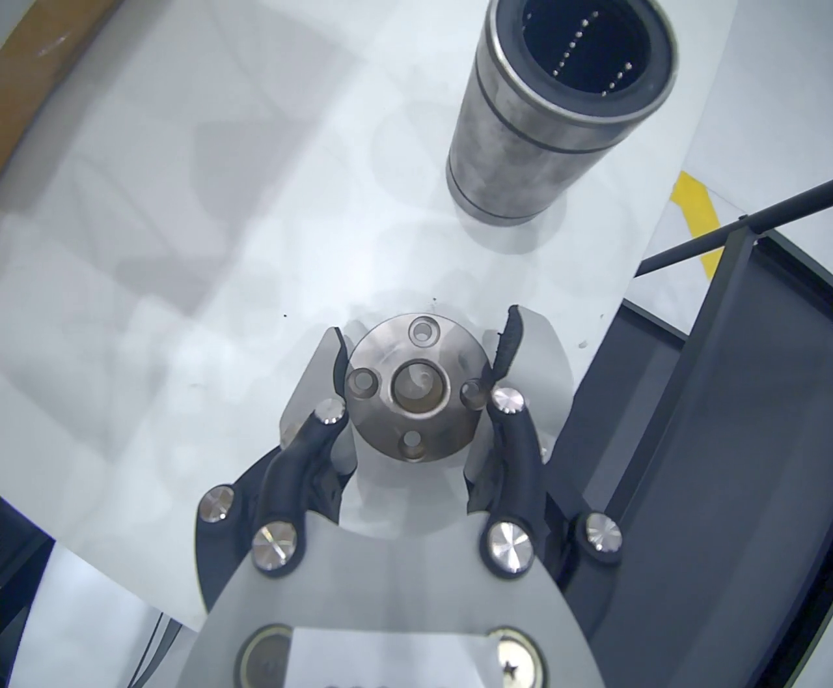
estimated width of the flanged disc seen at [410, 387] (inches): 1.9
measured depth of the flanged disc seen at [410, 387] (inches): 4.4
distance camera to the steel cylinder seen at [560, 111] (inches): 2.8
